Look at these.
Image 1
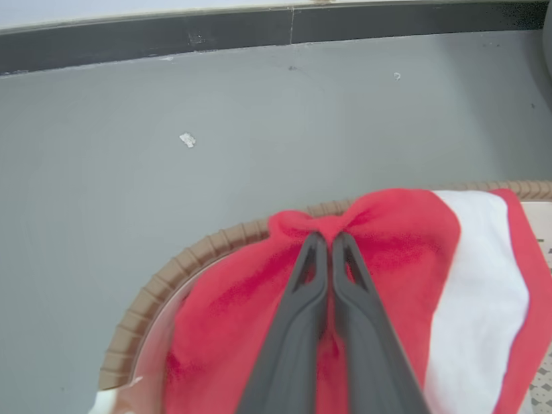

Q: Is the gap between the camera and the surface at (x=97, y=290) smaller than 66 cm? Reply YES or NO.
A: YES.
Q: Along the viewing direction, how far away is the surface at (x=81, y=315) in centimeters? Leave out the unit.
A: 27.1
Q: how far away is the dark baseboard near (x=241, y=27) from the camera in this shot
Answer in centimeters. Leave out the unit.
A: 35.8
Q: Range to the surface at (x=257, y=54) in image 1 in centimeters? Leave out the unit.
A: 36.0
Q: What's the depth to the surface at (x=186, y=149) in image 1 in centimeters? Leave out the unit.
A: 31.9
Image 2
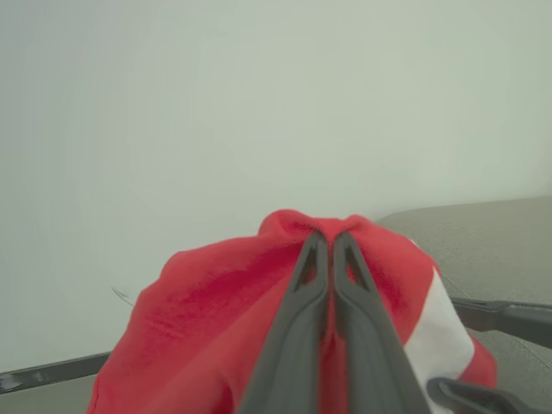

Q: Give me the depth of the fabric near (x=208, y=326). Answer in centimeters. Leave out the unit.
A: 11.9
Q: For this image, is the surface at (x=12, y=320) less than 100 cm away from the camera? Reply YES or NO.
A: YES.
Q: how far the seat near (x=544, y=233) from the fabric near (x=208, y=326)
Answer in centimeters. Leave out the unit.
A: 71.5
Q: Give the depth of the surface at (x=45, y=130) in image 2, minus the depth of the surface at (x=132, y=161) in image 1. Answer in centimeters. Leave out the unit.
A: 13.7
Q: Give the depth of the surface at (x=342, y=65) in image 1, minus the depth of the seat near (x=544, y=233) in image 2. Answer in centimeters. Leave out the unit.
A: -20.6
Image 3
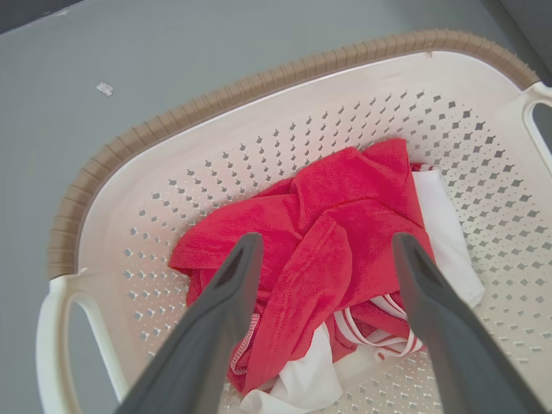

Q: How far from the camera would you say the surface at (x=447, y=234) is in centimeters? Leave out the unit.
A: 26.3
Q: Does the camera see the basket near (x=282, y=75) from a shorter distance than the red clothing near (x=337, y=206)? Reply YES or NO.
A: YES.
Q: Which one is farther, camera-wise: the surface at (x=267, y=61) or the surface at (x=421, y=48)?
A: surface at (x=267, y=61)
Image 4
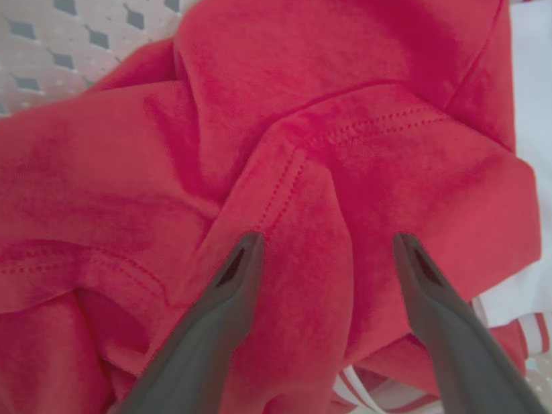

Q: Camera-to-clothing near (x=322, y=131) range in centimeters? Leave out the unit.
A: 10.3
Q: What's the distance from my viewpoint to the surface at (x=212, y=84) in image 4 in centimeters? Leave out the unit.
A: 10.2
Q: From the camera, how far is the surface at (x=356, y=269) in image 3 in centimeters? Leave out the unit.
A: 23.9
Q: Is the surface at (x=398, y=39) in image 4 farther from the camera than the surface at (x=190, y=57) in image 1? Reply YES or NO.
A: NO.
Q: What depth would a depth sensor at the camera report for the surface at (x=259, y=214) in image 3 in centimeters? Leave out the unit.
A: 25.2
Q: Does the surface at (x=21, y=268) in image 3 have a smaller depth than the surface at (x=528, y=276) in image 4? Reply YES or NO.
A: NO.
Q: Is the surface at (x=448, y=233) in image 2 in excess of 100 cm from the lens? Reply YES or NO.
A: NO.
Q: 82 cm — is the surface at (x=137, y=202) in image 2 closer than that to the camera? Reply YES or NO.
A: YES.
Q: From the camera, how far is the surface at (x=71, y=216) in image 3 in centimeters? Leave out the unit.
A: 17.8
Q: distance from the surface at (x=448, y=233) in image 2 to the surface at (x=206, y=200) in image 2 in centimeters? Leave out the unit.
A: 43.3
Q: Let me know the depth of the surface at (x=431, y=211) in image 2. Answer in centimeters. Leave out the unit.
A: 68.9
